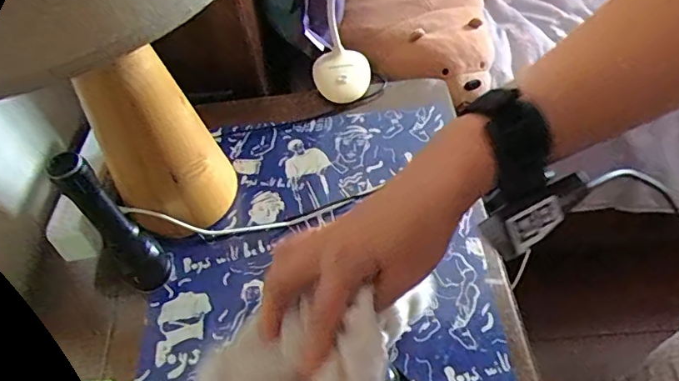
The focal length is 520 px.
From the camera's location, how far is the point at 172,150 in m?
0.464

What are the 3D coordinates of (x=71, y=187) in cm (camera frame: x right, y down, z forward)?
(-20.0, -0.2, 38.9)

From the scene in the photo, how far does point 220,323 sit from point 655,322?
922 mm

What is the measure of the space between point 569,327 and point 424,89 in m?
0.659

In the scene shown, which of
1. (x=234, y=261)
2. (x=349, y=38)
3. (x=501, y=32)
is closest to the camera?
(x=234, y=261)

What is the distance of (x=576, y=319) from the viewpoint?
40.43 inches

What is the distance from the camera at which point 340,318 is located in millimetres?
304

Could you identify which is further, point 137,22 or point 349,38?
point 349,38

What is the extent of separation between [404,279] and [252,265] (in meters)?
0.240

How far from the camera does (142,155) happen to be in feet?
1.470

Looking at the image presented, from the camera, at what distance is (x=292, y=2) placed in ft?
2.334

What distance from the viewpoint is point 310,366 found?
303 millimetres

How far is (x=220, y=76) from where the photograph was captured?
27.53 inches

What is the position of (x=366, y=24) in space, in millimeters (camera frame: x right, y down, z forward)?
(39, -242, 760)

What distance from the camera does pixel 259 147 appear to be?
0.596m

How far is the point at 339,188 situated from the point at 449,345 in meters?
0.197

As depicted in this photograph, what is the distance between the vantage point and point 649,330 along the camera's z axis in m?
1.019

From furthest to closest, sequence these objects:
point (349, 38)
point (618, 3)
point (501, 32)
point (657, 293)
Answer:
point (657, 293)
point (501, 32)
point (349, 38)
point (618, 3)

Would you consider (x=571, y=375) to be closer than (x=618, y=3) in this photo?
No

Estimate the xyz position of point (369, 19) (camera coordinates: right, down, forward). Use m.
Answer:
(0.044, -0.250, 0.764)

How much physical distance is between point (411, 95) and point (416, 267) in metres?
0.369

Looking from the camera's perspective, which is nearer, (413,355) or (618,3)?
(618,3)

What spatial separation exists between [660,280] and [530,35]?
21.66 inches
